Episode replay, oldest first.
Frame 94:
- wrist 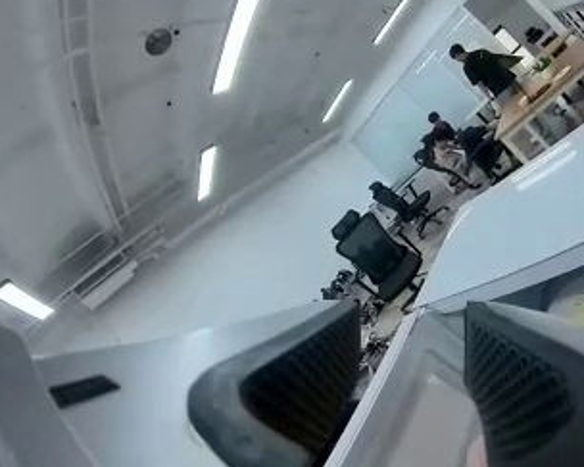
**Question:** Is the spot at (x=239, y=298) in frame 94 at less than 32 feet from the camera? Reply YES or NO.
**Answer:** YES

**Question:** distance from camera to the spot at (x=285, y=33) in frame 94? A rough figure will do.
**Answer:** 12 feet

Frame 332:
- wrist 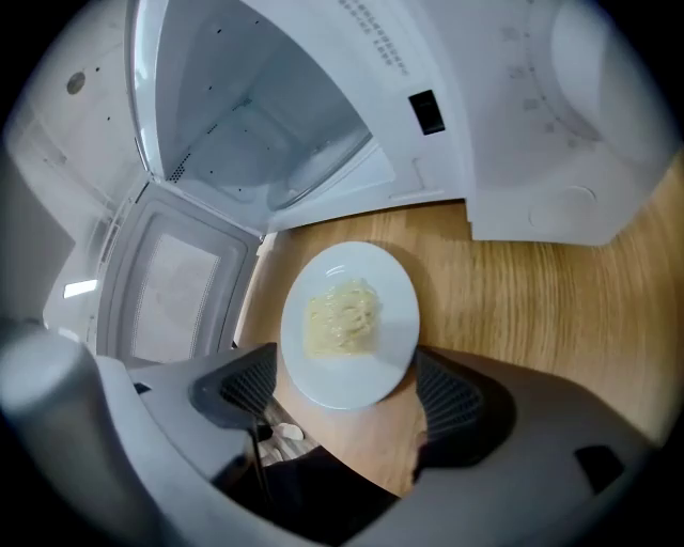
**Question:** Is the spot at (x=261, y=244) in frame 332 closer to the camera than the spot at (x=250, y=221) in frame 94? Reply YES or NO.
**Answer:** YES

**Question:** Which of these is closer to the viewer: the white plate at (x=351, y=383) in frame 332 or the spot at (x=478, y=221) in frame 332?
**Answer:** The spot at (x=478, y=221) in frame 332

